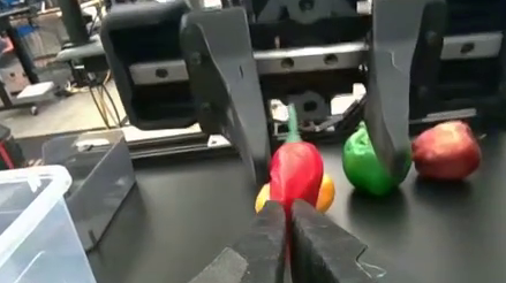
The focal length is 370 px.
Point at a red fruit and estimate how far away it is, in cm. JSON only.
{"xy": [447, 154], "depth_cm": 44.2}
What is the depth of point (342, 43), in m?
0.175
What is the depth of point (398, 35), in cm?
14.4
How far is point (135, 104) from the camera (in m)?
0.186
